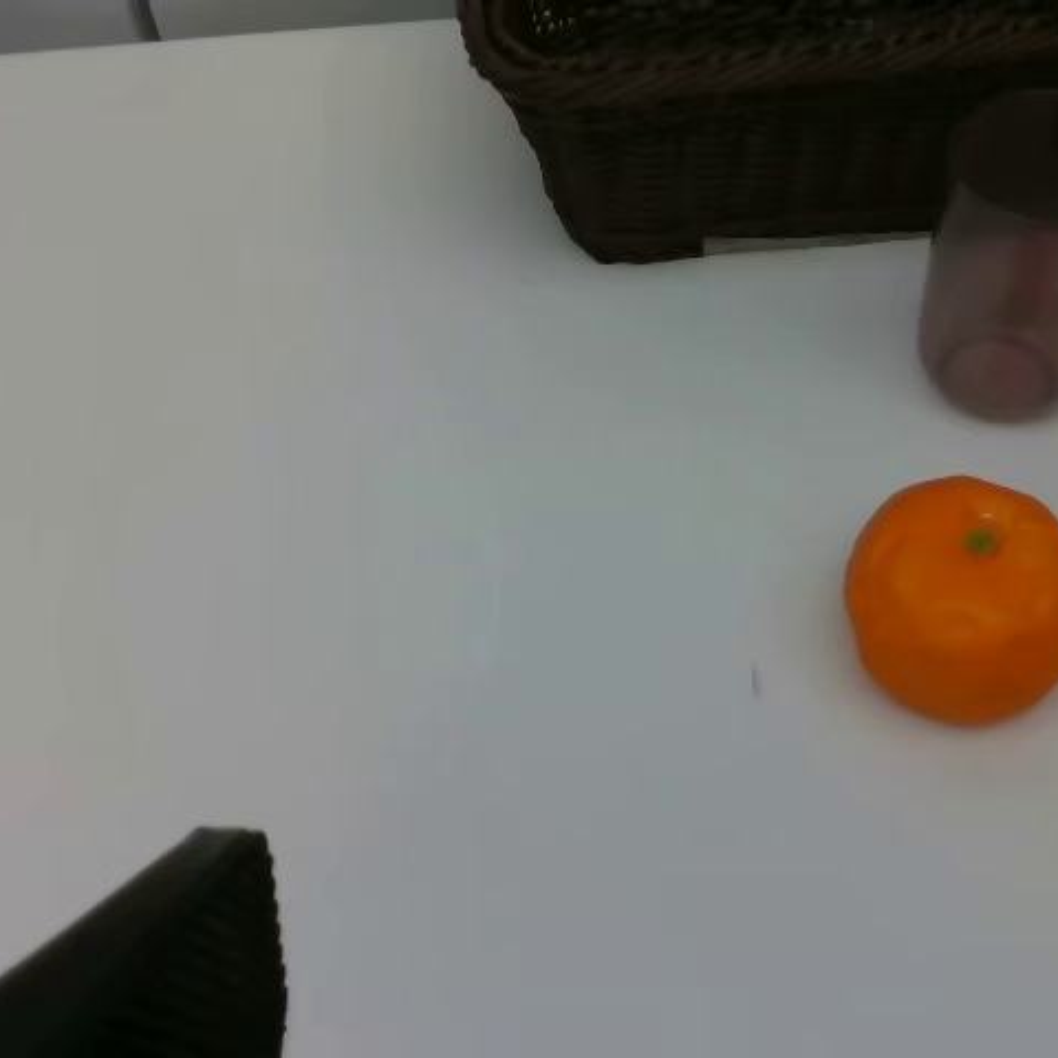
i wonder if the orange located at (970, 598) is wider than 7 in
No

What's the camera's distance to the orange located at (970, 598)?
39.2 cm

